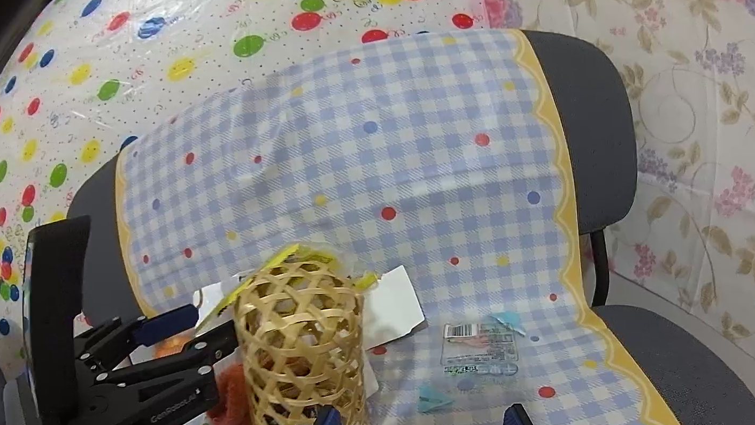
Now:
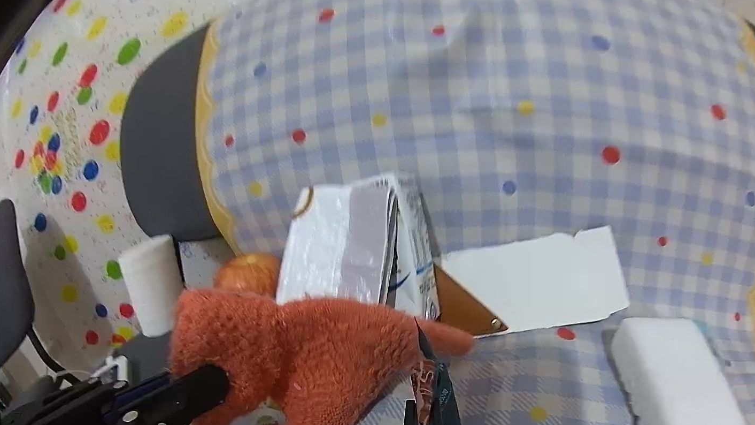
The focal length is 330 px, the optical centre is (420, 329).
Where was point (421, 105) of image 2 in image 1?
[255, 218]
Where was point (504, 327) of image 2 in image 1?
hidden
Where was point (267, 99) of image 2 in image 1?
[164, 227]
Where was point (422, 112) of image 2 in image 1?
[256, 222]
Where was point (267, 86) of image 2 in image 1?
[162, 217]
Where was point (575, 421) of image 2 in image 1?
[372, 406]
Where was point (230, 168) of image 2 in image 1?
[150, 279]
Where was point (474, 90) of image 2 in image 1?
[287, 196]
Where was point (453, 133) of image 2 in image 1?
[279, 231]
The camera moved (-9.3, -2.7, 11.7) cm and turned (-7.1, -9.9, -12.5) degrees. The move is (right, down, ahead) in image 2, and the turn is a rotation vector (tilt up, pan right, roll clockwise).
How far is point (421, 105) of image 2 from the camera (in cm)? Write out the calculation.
Match in image 1: (255, 218)
Lens distortion: too large to triangulate
Estimated depth ≈ 20.3 cm
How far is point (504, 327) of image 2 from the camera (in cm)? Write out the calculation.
Match in image 1: hidden, so can't triangulate
Estimated depth ≈ 25.0 cm
